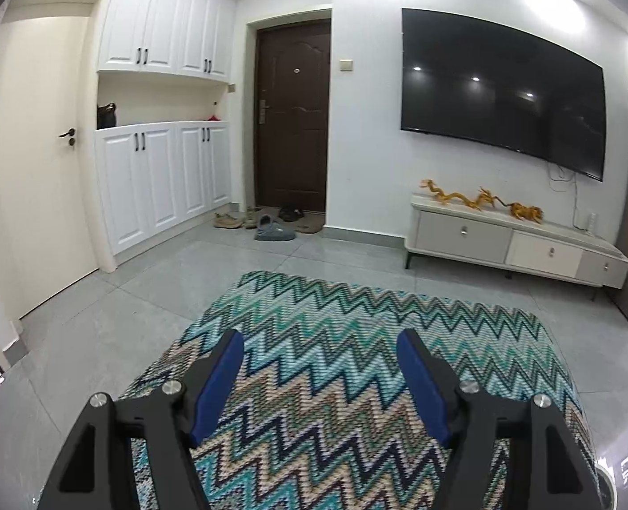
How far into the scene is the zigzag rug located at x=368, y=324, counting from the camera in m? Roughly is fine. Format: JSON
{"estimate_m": 0.4}
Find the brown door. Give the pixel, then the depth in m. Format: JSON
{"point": [290, 115], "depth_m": 2.4}
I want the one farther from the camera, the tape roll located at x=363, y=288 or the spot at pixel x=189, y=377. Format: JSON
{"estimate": null}
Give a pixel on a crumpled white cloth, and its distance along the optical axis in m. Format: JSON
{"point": null, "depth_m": null}
